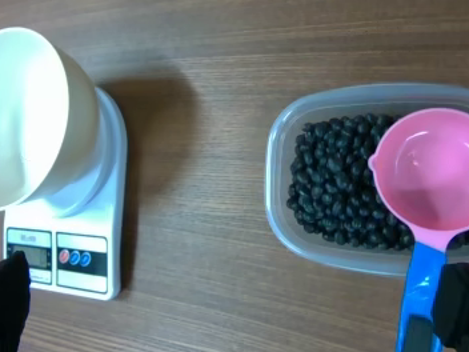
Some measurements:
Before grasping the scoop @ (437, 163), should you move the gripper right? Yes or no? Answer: Yes
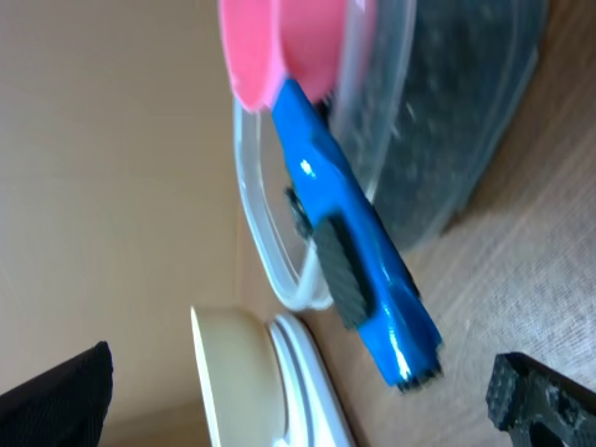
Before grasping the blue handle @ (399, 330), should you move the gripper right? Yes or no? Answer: Yes
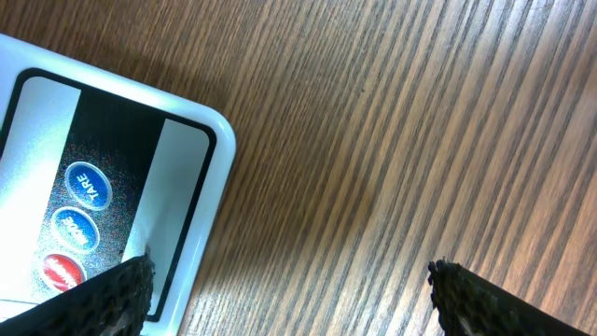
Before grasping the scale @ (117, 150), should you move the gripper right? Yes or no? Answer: No
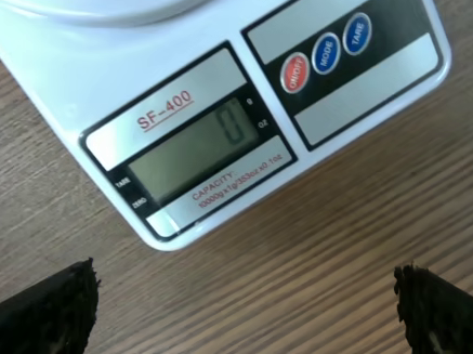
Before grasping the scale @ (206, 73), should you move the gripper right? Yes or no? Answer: No
